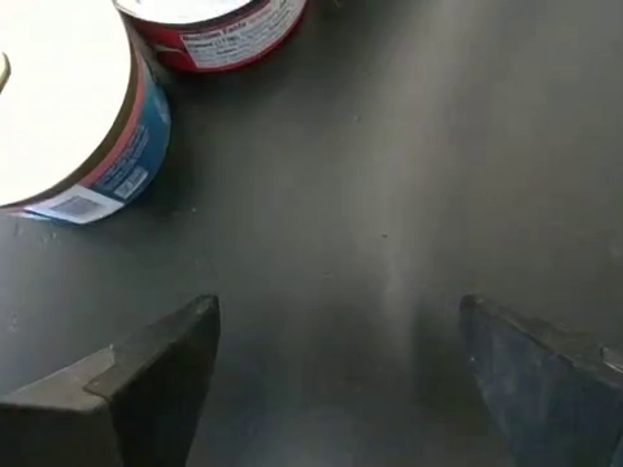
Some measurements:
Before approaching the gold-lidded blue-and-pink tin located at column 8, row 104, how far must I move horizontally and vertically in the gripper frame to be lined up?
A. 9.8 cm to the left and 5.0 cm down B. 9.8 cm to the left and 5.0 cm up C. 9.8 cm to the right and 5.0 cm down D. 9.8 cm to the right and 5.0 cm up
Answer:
B.
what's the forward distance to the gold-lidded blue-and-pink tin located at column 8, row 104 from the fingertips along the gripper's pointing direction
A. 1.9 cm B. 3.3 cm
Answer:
B.
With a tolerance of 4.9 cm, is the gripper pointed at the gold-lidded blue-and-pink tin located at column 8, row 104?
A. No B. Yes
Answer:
A.
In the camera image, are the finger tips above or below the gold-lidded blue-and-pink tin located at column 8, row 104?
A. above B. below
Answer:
B.
